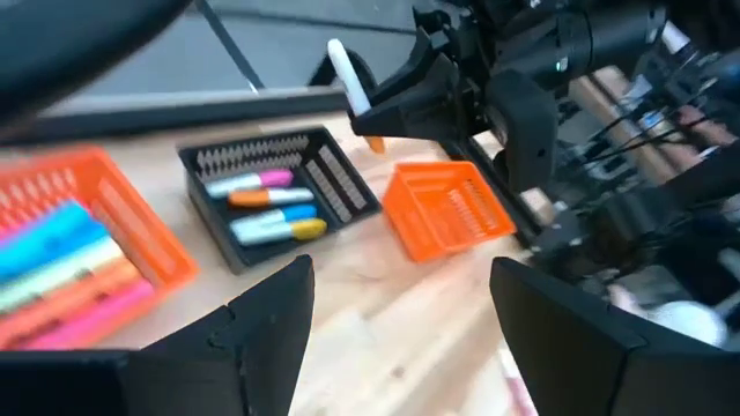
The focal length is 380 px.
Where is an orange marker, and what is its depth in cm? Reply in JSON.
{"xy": [58, 306], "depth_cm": 22.0}
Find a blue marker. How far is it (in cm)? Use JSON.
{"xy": [296, 213], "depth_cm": 36.1}
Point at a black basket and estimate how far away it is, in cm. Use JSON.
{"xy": [304, 150], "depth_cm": 39.3}
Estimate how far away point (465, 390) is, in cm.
36.7
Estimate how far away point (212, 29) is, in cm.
183.8
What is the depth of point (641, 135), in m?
1.495
